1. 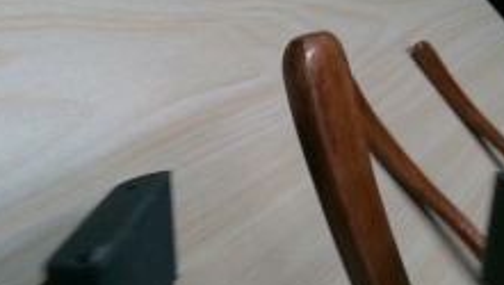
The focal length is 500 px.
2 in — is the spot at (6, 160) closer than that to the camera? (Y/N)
N

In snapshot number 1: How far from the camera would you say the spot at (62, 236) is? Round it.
~5 in

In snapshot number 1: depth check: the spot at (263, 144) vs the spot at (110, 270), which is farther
The spot at (263, 144)

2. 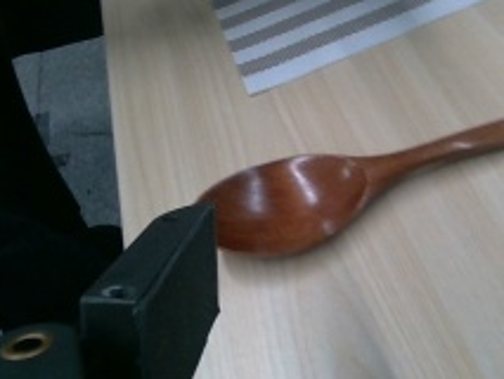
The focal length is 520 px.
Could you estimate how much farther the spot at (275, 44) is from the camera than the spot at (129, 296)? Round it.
~8 in

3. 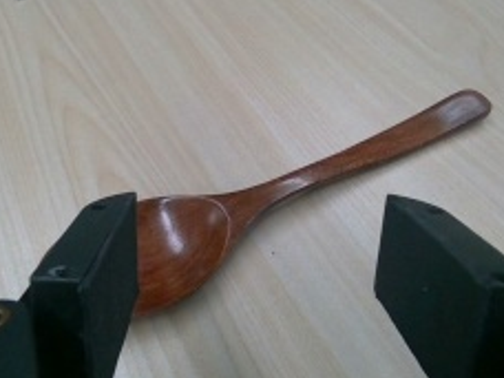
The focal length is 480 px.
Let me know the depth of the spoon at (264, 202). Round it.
~7 in

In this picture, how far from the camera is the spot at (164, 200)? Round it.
~7 in

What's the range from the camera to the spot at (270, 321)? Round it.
~6 in

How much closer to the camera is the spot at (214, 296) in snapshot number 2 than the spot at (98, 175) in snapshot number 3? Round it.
3 in

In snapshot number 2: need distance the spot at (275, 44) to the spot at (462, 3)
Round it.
~4 in

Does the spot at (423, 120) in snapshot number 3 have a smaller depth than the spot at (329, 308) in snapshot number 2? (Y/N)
N

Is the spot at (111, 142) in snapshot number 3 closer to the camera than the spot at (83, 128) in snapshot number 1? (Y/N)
N

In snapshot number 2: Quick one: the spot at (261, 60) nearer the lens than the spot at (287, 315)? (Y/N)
N

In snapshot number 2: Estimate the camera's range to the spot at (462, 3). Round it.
~9 in

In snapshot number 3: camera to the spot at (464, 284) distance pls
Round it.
~3 in

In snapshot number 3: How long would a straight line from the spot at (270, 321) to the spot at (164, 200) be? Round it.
~2 in

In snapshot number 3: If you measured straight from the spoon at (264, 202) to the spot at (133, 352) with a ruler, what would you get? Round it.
~3 in

